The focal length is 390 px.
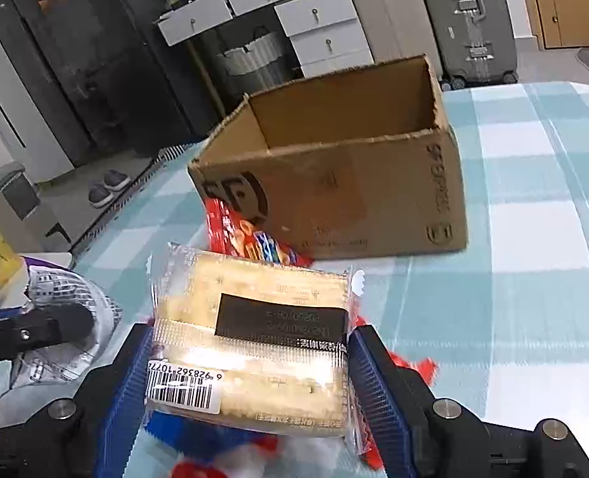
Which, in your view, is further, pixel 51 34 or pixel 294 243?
pixel 51 34

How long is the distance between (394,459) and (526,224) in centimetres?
29.4

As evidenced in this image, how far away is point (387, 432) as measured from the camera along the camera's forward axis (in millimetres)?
83

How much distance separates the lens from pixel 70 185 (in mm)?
2922

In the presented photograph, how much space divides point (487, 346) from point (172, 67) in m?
2.36

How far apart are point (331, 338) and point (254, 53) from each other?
218.1 centimetres

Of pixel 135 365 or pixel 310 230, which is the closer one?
pixel 135 365

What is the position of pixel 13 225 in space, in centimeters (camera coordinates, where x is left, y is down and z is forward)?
(110.9, -4.9, 126.0)

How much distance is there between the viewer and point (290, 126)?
46.0 centimetres

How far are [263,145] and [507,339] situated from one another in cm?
35.5

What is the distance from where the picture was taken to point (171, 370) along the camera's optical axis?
0.12 metres

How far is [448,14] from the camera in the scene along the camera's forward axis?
1.54m

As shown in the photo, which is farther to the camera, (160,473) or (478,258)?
(478,258)

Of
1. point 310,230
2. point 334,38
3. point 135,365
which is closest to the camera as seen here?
point 135,365

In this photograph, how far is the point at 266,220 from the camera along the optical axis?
0.34 meters

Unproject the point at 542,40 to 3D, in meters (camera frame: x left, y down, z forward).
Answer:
(-1.538, -1.169, 1.774)

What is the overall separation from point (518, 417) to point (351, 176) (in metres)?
0.21

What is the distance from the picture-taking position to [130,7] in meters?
1.80

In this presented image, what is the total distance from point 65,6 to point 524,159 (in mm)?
2755

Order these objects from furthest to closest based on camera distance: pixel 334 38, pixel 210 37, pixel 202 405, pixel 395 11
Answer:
pixel 210 37, pixel 334 38, pixel 395 11, pixel 202 405

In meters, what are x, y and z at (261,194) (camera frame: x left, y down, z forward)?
(0.027, -0.038, 0.328)

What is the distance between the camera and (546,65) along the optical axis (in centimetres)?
169.8

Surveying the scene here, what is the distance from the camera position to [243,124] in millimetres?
430
